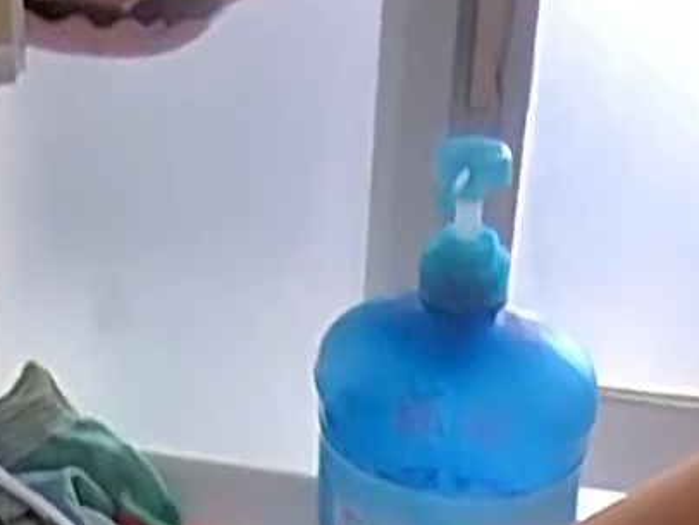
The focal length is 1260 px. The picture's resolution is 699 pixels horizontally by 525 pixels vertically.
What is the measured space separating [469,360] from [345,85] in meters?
0.29

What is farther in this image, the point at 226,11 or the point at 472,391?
the point at 226,11

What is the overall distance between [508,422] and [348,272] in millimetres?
316

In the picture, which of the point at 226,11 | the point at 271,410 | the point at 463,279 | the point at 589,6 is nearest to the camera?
the point at 463,279

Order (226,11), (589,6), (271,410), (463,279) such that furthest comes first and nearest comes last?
(271,410), (589,6), (226,11), (463,279)

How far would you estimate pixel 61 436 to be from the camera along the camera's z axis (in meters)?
0.68

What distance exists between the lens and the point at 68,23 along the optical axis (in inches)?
24.79

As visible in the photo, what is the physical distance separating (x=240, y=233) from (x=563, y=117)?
0.21 metres

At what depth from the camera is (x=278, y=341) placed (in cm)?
80.3

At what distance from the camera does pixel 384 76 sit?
727 millimetres

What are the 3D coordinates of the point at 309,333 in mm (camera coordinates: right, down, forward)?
(-26, 46, 812)

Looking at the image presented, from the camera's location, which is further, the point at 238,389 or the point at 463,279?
the point at 238,389

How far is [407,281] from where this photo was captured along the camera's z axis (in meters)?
0.74

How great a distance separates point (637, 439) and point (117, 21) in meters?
0.39

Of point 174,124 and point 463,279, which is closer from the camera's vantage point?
point 463,279

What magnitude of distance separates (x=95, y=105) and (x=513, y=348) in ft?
0.88

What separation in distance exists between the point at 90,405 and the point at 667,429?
0.35 m

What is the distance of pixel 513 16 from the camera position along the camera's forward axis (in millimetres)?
708

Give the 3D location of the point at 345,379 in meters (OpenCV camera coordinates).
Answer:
(-0.002, 0.049, 0.530)

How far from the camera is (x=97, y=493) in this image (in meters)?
0.66

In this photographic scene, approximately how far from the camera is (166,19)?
656 mm

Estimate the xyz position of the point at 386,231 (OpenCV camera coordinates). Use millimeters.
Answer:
(22, -18, 744)

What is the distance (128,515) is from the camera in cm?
66.2
